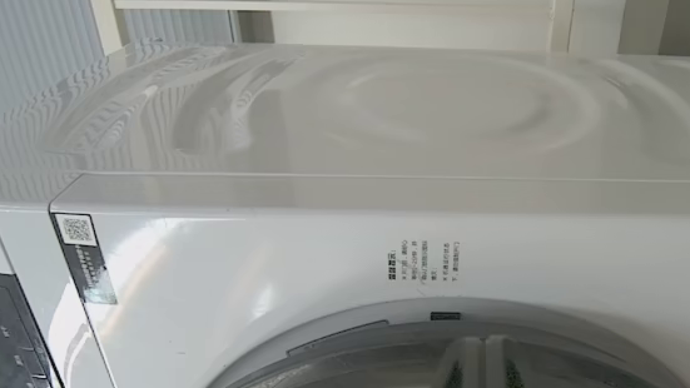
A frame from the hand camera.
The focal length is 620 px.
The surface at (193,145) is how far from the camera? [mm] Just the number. 467
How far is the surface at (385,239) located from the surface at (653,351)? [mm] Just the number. 191
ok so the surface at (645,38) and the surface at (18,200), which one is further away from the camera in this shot surface at (645,38)
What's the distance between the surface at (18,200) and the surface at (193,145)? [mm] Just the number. 113
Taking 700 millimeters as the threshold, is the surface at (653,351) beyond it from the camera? No
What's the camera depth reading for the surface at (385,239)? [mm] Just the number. 361
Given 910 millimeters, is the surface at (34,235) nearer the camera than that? Yes
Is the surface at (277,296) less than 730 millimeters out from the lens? Yes
